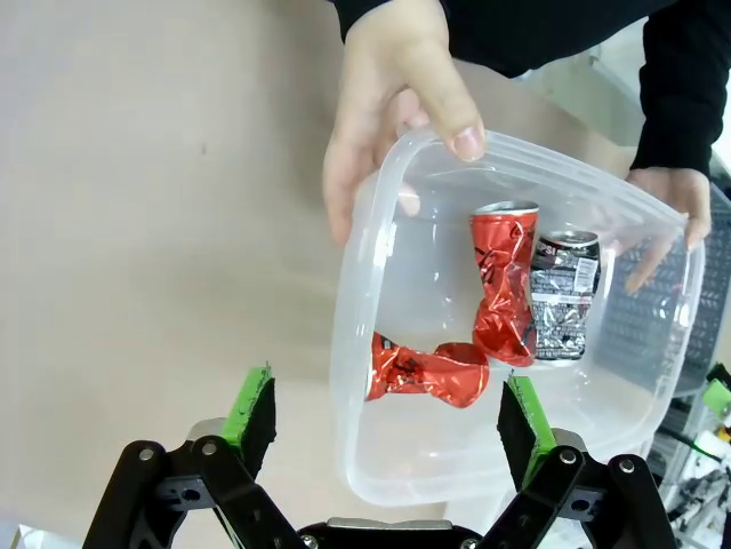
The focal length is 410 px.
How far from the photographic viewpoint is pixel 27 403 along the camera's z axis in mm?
274

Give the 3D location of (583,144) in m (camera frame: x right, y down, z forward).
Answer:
(0.303, -0.185, 0.475)

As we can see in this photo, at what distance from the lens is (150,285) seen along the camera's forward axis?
0.328 m

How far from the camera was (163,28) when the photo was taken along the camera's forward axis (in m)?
0.312

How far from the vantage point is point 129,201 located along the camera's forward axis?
315mm

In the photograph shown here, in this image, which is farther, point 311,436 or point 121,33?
point 311,436

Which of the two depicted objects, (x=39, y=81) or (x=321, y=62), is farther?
(x=321, y=62)

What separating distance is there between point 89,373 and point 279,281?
7.73 inches

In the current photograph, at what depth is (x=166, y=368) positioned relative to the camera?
0.338 metres

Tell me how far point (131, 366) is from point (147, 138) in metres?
0.200

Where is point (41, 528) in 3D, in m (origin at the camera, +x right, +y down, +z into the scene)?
(-0.313, 0.244, 0.271)

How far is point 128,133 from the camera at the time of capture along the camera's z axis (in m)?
0.309

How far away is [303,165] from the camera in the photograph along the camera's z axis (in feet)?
1.275

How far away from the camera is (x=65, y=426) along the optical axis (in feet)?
0.958

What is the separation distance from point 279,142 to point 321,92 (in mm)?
71

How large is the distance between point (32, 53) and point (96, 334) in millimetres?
272

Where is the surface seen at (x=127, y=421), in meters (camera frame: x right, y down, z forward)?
(-0.207, 0.125, 0.321)

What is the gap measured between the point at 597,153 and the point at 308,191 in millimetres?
411

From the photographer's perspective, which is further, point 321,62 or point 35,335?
point 321,62

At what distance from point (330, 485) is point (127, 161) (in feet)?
1.267

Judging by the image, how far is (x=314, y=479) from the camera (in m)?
0.412
